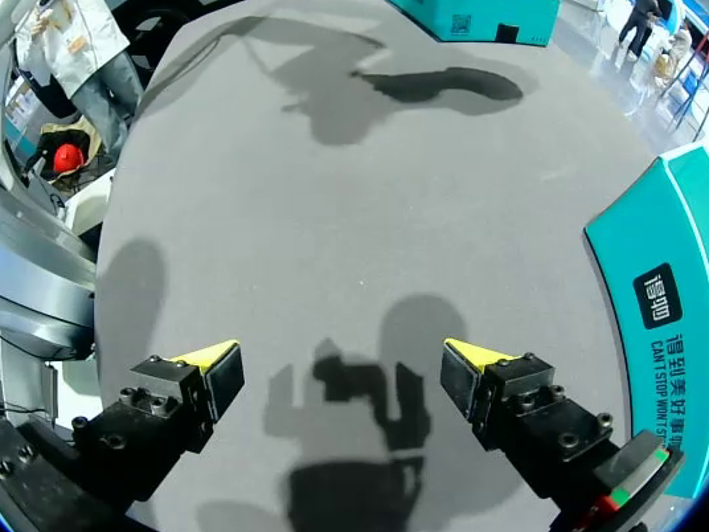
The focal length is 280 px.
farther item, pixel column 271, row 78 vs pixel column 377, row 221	Pixel column 271, row 78
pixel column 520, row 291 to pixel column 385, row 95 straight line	0.290 meters
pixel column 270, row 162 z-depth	0.298 meters
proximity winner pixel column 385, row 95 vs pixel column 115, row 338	Pixel column 115, row 338
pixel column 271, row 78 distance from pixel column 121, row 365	0.461 meters
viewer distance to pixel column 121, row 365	0.228 meters
